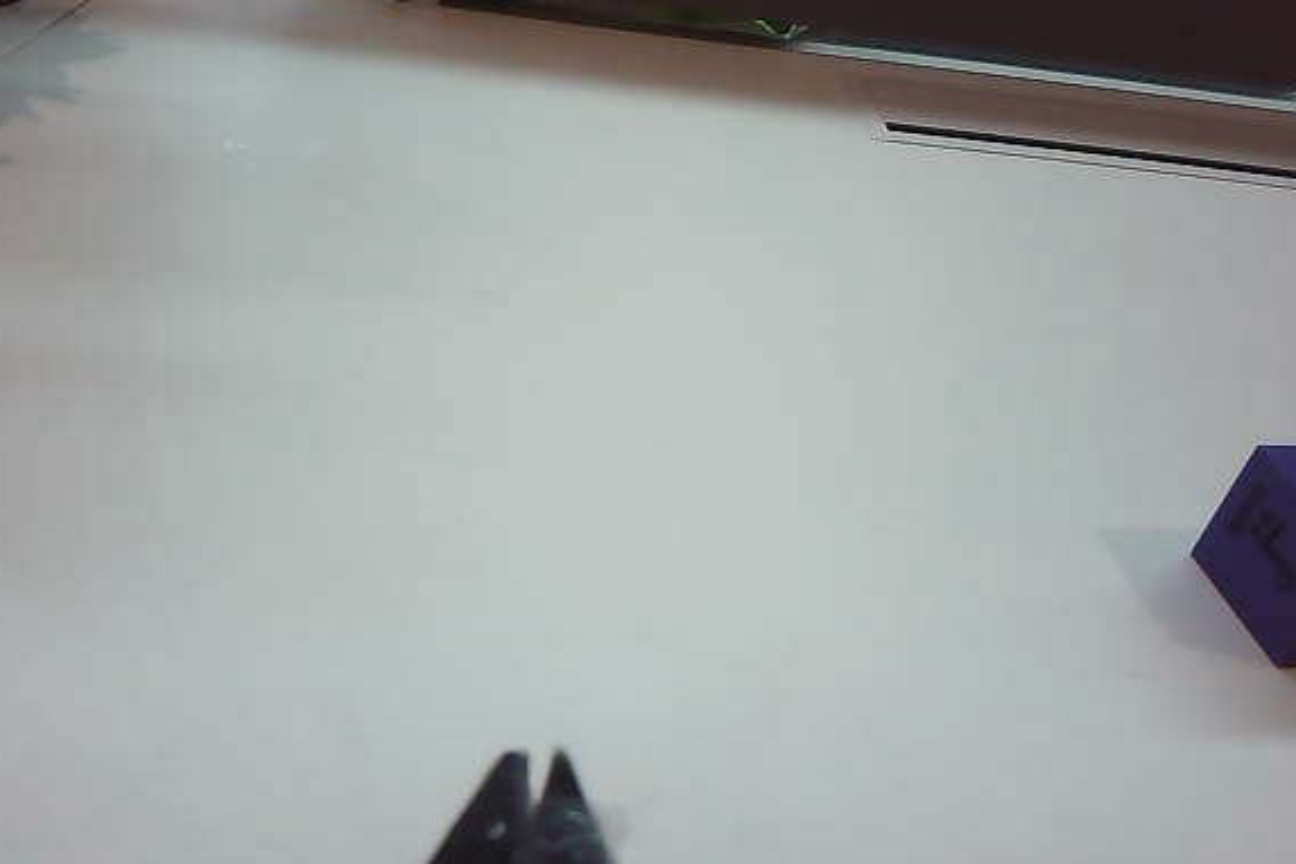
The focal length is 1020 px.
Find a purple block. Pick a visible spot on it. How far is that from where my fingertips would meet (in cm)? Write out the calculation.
Where the fingertips would meet: pixel (536, 794), depth: about 9.5 cm
Purple block: pixel (1281, 555), depth: about 32.6 cm
Ahead = object depth - fingertip depth = 32.6 - 9.5 = 23.1 cm
Right of the fingertips: about 21.3 cm
Down from the fingertips: about 1.7 cm
Total distance = sqrt(ahead^2 + right^2 + down^2) = sqrt(23.1^2 + 21.3^2 + 1.7^2) = 31.5 cm
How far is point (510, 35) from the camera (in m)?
0.723
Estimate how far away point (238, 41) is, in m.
0.649
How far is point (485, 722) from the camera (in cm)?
27.7
